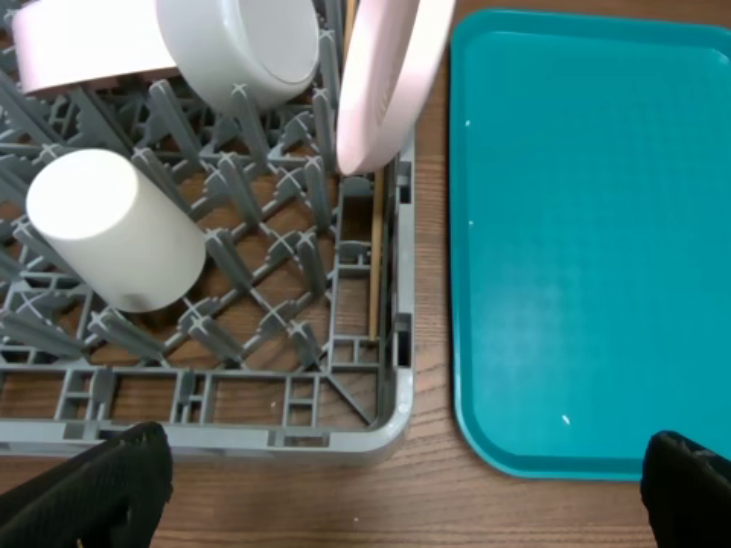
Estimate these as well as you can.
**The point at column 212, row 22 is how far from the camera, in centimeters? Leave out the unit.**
30.4

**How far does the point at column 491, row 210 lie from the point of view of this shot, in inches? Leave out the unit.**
15.5

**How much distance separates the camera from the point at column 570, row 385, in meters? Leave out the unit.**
0.343

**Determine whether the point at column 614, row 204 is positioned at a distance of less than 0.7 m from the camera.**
yes

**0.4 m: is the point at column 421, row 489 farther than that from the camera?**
no

